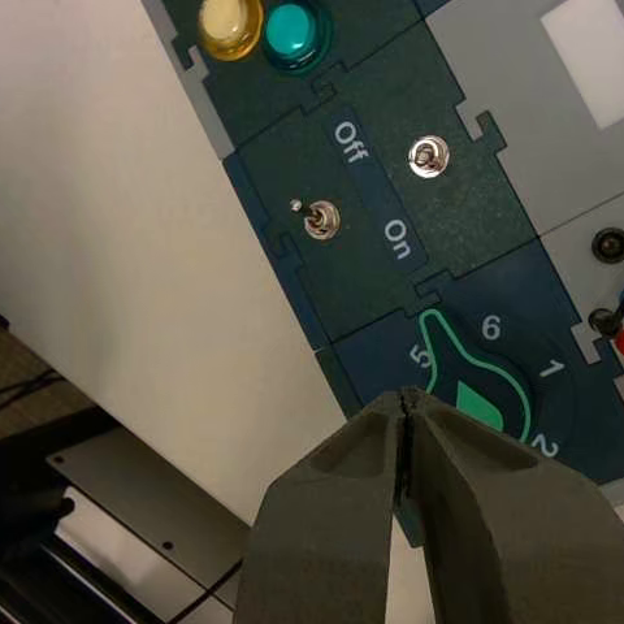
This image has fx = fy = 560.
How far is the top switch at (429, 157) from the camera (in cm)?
22.1
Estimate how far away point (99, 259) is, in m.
0.398
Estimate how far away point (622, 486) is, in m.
0.215
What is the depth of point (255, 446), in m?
0.374
